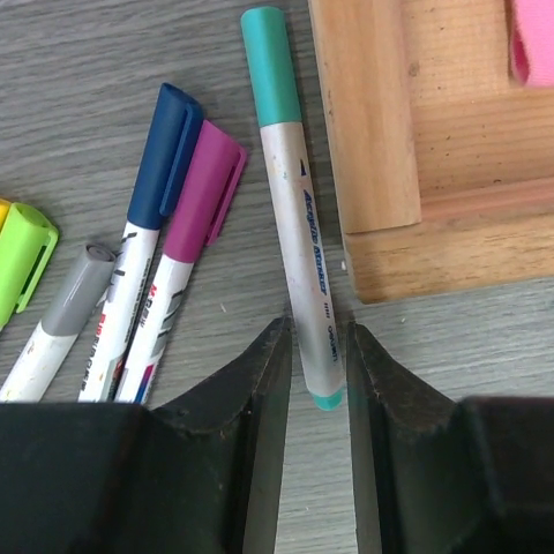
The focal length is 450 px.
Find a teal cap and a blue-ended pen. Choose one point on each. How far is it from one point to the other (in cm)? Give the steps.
Teal cap: at (262, 23), depth ~ 12.0 cm
Blue-ended pen: at (178, 114), depth ~ 12.5 cm
Difference across the image ~ 3.3 cm
Depth difference = 12.5 - 12.0 = 0.5 cm
Distance = sqrt(difference across the image**2 + depth difference**2) = sqrt(3.3**2 + 0.5**2) = 3.3 cm
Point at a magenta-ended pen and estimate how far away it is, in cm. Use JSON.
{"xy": [219, 158], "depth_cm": 13.1}
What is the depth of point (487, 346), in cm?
15.6
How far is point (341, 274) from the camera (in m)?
0.15
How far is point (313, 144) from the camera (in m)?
0.14
